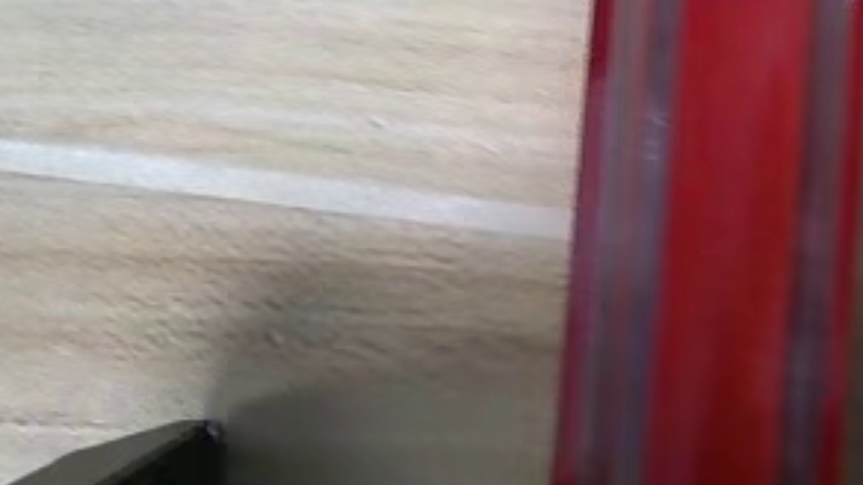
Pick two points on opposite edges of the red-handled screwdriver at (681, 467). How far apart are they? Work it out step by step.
Real size ≈ 2.2 cm
Endpoints: (552, 456), (841, 481)
Size in pixels = √((841 - 552)² + (481 - 456)²) = 290 px
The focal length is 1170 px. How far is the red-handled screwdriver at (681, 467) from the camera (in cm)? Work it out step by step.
Distance = focal length · real size / size in pixels = 1170 · 2.2 / 290 = 8.9 cm
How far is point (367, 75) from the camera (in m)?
0.107
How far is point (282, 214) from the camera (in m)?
0.106
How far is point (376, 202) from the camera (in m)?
0.106
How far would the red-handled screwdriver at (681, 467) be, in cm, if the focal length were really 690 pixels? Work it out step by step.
Distance = focal length · real size / size in pixels = 690 · 2.2 / 290 = 5.2 cm
